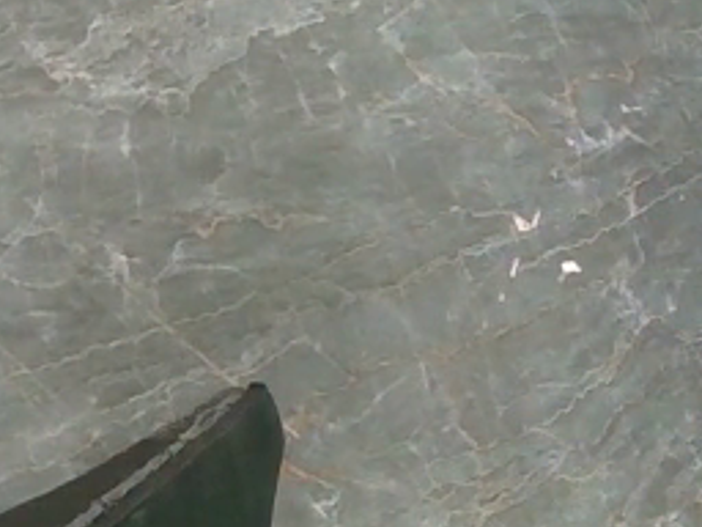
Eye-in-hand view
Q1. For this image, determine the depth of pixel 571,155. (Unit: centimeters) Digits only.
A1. 46.0

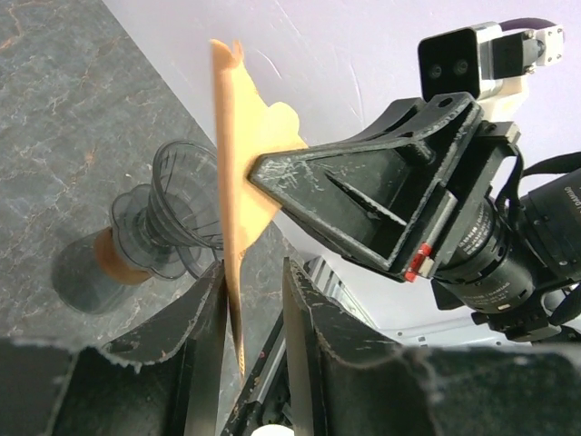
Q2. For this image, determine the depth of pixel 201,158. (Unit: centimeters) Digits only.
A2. 35.3

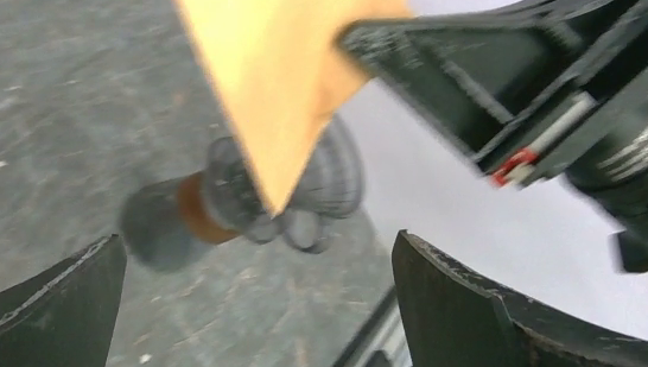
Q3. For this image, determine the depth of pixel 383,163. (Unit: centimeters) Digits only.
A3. 85.0

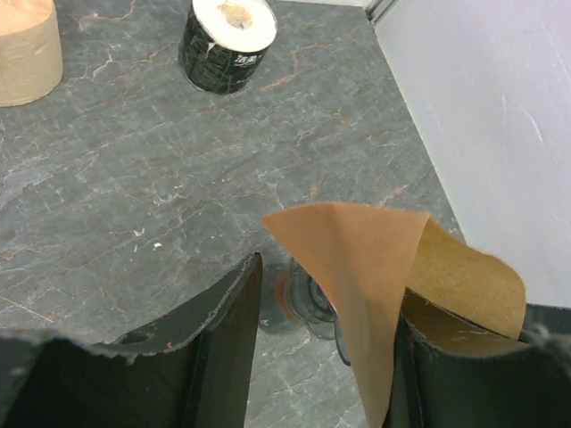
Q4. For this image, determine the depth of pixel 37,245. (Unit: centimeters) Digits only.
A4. 40.1

